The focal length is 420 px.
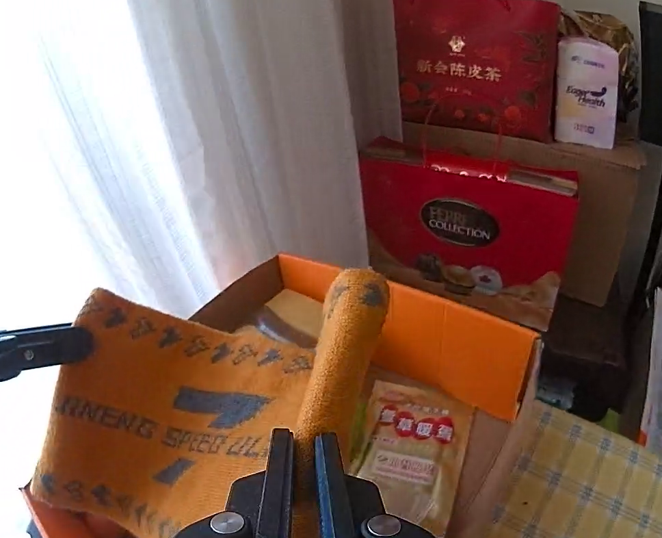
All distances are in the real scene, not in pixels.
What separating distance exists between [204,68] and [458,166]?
366 mm

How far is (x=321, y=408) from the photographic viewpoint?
0.398 feet

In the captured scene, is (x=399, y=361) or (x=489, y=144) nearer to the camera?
(x=399, y=361)

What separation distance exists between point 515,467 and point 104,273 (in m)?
0.44

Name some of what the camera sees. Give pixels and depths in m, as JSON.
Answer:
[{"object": "yellow checked tablecloth", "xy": [619, 527], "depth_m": 0.210}, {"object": "brown carton", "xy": [613, 219], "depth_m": 0.526}, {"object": "printed sachet", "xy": [415, 445], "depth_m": 0.289}]

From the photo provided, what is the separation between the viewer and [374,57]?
1.872 ft

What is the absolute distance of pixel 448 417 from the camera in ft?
1.01

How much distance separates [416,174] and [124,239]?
385mm

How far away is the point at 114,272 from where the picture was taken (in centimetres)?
41.7

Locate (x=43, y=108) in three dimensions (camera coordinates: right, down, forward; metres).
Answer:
(-0.235, -0.146, 0.276)

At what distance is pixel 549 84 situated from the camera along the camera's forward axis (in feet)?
1.59

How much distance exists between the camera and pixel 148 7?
25.2cm

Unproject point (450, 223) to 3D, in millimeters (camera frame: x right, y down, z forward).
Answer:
(170, -68, 586)

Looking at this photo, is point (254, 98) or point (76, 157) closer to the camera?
point (76, 157)

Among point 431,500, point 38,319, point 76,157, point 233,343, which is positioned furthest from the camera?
point 38,319

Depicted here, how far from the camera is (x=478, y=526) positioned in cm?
23.9

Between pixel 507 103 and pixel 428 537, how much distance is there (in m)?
0.58

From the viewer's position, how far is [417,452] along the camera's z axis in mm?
285
